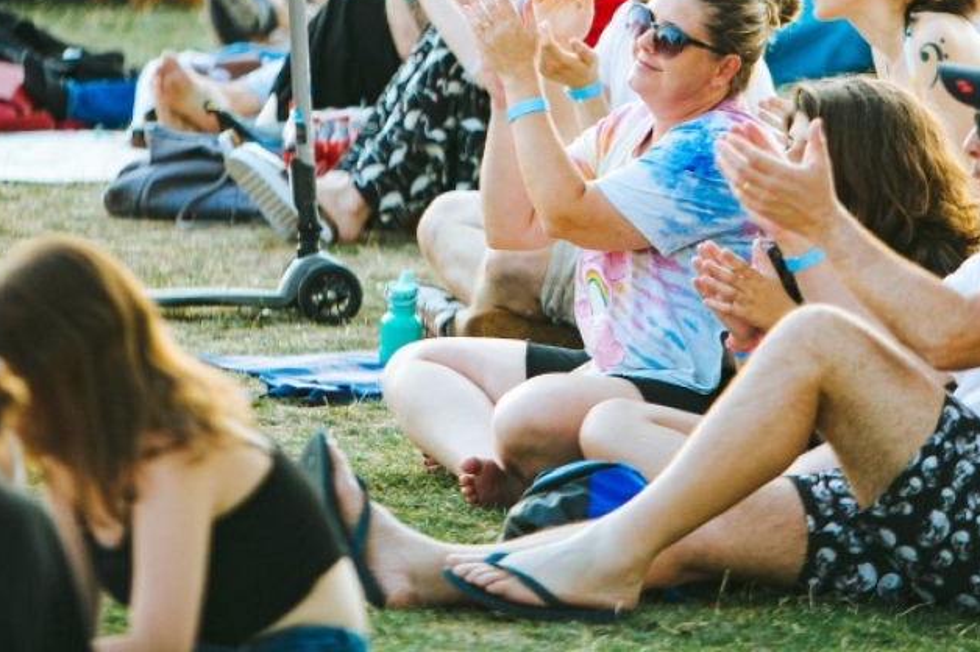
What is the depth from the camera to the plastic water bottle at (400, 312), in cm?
1160.2
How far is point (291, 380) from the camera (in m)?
11.109
